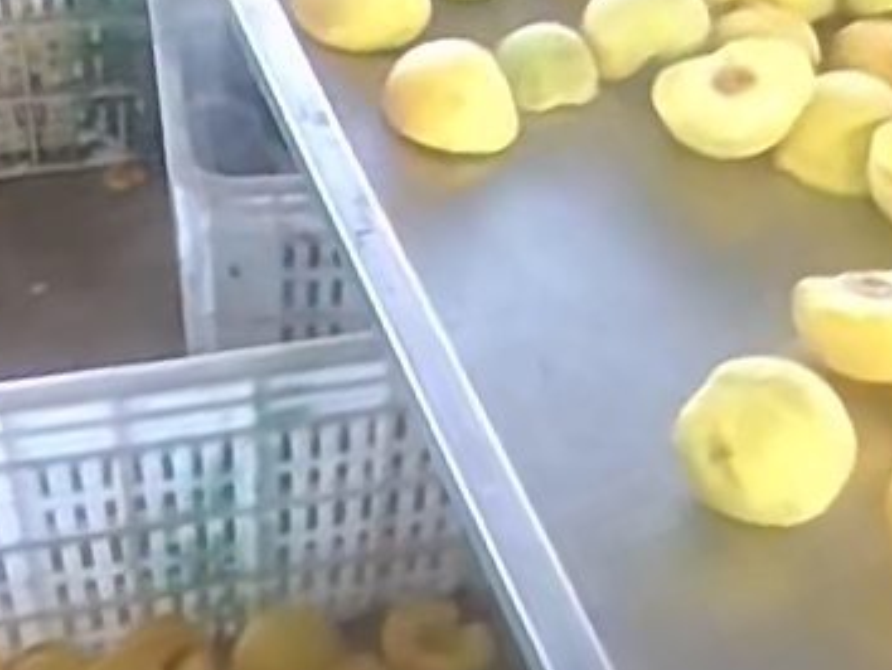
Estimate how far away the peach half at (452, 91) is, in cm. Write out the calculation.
Opposite edges: (382, 106), (517, 107)
Physical size: about 7.1 cm
Apparent size = sqrt((517 - 382)^2 + (107 - 106)^2) = 135 px
Focal length: about 1490 px
Depth = focal length * physical size / apparent size = 1490 * 7.1 / 135 = 78.4 cm
